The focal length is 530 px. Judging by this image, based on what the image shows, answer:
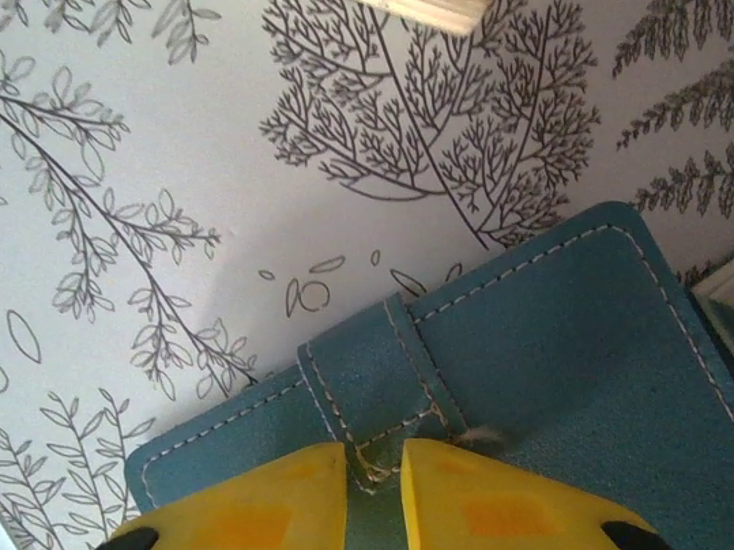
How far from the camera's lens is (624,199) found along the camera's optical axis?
97 mm

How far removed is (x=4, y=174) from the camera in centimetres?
9.8

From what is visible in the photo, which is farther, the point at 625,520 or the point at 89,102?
the point at 89,102

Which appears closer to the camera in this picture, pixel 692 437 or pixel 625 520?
pixel 625 520

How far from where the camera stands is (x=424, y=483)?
75 millimetres

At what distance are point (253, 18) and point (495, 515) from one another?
0.088m

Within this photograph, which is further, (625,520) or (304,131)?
(304,131)

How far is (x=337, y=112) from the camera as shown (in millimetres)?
95

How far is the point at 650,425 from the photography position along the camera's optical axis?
0.305 ft

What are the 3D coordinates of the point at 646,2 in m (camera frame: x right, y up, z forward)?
(0.048, 0.047, 0.090)

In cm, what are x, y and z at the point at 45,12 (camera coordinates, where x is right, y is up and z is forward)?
(-5.7, 4.6, 9.2)

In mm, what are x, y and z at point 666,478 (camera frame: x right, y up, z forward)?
(53, -36, 93)

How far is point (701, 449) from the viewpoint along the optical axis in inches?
3.65

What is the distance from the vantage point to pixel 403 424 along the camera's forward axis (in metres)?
0.096

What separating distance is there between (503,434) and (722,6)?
8.4 cm

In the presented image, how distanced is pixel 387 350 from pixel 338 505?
0.099ft

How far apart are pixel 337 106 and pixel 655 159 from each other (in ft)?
0.192

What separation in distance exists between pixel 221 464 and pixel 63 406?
0.036 meters

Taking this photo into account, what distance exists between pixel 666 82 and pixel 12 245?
124 millimetres

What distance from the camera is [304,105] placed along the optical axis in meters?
0.094

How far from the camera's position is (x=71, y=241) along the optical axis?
3.94 inches
